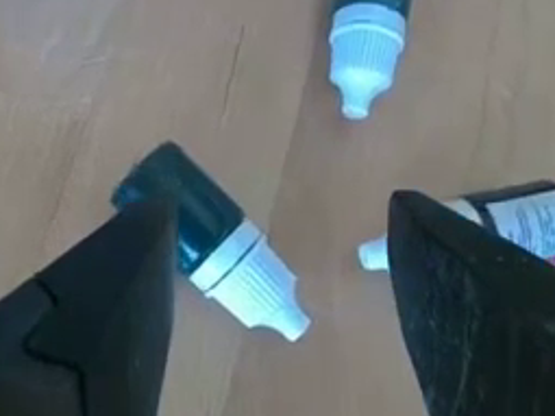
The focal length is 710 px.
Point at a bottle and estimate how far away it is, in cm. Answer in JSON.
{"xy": [236, 268], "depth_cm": 14.1}
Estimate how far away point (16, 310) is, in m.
0.071
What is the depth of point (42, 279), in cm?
7.7
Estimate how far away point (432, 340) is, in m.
0.089
